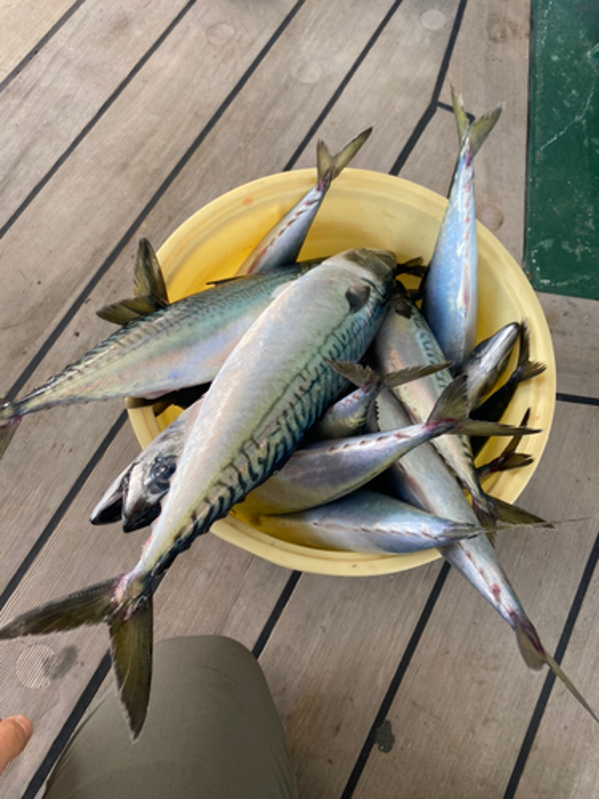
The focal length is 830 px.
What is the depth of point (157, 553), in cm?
48.3
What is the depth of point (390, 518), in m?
0.541
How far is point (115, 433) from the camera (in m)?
0.710
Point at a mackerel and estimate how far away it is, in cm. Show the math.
Position in the image: (297, 473)
Edges: (96, 508), (534, 432)
Size in the image = √((534 − 96)² + (508 − 432)²) = 445 px
Physical size ≈ 28.1 cm
Depth = focal length × physical size / size in the image = 830 × 28.1 / 445 = 52.4 cm
